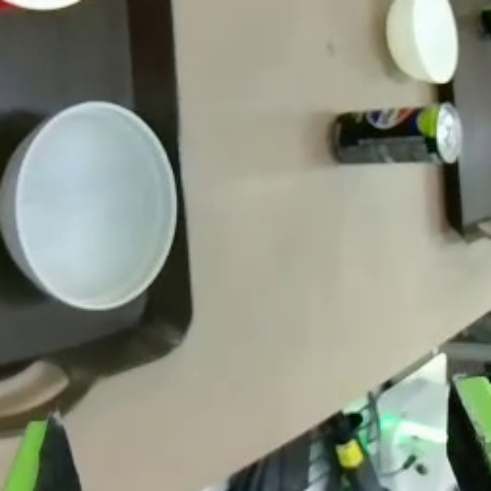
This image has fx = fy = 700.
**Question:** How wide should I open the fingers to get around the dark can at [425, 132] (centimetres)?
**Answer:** About 4.8 cm.

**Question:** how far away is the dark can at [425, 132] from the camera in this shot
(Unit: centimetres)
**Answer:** About 60.0 cm.

